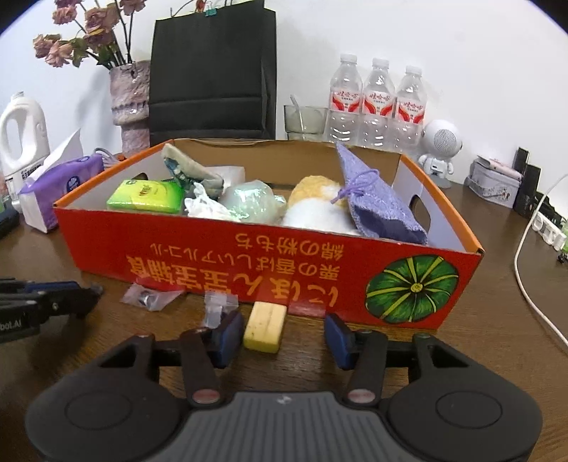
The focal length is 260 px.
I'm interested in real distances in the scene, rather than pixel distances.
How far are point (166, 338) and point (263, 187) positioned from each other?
5.70 inches

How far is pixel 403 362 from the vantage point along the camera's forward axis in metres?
0.089

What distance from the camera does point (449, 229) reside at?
169mm

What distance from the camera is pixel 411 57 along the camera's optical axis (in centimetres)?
37.4

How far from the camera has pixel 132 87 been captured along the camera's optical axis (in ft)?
1.387

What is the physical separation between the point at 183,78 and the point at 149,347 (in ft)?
1.702

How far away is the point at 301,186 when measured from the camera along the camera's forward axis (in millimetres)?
226

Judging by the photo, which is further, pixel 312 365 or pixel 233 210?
pixel 233 210

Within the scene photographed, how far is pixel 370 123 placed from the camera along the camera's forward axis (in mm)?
441

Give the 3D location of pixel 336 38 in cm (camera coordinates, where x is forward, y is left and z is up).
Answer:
(39.1, -10.1, 43.9)

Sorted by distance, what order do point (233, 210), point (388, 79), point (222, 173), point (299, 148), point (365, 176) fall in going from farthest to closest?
point (388, 79) > point (299, 148) > point (222, 173) > point (233, 210) > point (365, 176)

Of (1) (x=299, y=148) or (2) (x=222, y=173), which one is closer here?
(2) (x=222, y=173)

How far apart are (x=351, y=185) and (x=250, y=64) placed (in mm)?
358

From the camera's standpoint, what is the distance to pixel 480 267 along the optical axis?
23.7 centimetres

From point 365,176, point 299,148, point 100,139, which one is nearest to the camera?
point 365,176

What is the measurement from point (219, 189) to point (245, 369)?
141 mm

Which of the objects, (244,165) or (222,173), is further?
(244,165)

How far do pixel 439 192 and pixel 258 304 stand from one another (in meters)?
0.177

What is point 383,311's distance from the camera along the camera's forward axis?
163 mm

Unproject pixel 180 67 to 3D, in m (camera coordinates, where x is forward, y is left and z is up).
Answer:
(0.388, 0.205, 0.366)

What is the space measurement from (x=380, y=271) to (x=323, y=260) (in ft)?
0.109

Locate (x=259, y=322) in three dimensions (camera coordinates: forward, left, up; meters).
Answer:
(0.160, 0.016, -0.042)

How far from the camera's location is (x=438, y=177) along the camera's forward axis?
1.503 ft
